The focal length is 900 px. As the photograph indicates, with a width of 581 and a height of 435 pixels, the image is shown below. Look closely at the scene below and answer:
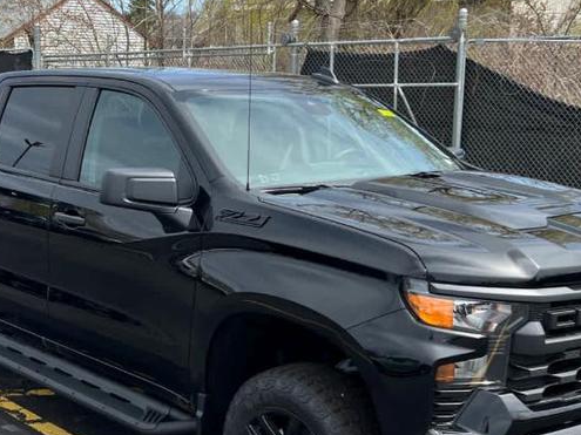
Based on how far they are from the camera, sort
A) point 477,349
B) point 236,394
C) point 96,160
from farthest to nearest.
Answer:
point 96,160
point 236,394
point 477,349

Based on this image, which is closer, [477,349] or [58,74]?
[477,349]

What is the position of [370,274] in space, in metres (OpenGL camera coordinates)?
(0.26, -0.19, -2.98)

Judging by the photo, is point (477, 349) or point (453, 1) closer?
point (477, 349)

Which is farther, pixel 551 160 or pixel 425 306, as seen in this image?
pixel 551 160

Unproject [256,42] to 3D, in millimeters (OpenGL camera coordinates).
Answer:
(-665, 3395, -17595)

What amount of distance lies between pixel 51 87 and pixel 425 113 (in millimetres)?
7749

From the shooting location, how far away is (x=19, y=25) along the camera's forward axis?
26.6 meters

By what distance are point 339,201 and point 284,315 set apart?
0.57 metres

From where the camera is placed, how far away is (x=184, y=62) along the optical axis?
16.3 m

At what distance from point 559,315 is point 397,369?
0.56 meters

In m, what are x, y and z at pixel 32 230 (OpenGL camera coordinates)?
(-1.27, -0.06, -4.39)

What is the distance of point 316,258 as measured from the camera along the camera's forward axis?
10.3 ft

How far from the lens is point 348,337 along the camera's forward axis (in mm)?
2978

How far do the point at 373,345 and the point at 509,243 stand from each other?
1.91ft

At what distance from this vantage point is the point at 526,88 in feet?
36.1

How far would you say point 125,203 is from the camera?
11.9 feet

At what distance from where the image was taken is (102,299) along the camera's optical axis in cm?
400

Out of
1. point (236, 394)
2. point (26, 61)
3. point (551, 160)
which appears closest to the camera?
point (236, 394)

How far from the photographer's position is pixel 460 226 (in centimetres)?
320

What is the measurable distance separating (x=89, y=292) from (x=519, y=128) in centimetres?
798

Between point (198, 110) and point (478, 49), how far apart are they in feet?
32.3

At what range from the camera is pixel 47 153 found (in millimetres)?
4490
